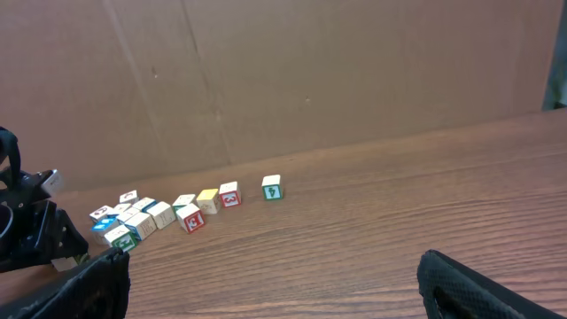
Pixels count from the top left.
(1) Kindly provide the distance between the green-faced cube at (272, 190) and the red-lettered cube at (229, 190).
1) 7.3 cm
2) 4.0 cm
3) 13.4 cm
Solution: 1)
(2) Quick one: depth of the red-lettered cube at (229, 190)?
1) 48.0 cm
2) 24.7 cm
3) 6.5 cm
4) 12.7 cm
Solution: 1)
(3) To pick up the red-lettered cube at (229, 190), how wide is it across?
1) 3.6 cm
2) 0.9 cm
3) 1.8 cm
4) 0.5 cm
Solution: 1)
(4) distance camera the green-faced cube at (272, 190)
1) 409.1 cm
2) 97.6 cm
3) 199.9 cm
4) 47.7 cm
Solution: 4)
